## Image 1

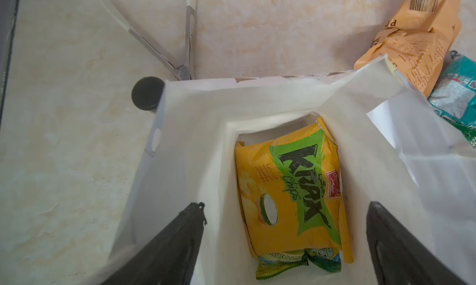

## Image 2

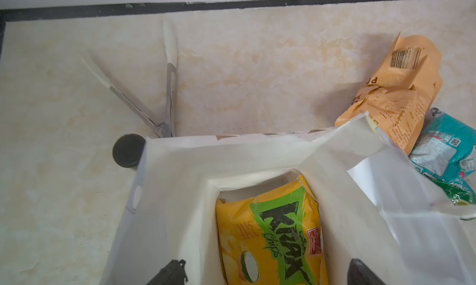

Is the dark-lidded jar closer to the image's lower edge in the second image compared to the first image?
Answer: yes
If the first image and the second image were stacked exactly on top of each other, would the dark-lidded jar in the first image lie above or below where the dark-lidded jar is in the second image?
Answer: above
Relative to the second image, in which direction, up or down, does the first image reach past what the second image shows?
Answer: down
